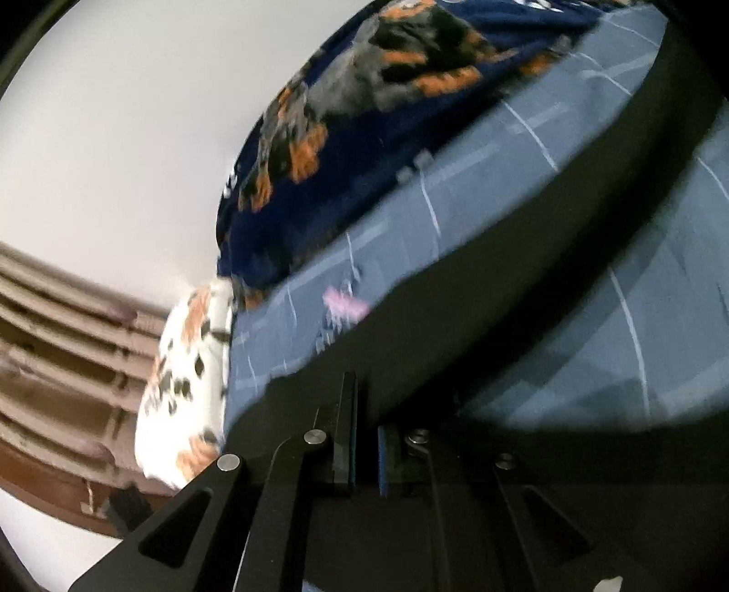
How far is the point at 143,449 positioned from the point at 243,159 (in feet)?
2.673

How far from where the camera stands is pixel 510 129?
0.194m

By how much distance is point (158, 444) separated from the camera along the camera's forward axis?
0.548 meters

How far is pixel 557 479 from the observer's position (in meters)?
0.106

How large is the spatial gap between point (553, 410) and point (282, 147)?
39.4 cm

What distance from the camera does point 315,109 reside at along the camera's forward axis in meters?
0.264

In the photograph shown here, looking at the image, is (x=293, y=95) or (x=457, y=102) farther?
(x=293, y=95)

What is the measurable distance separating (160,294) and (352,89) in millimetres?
971

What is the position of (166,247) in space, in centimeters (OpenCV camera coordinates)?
(-55.3, -17.6, 63.6)

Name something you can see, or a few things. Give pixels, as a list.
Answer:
- pants [570, 237]

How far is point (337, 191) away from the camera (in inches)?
11.91

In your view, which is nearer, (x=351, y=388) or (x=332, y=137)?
(x=351, y=388)

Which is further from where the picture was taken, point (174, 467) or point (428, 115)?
point (174, 467)

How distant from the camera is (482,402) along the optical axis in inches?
6.29

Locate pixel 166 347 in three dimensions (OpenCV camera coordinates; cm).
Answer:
(-60.0, 11.6, 70.4)

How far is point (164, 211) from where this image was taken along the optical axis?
0.527m

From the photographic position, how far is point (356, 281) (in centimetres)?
30.4

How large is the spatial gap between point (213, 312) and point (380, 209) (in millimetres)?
519
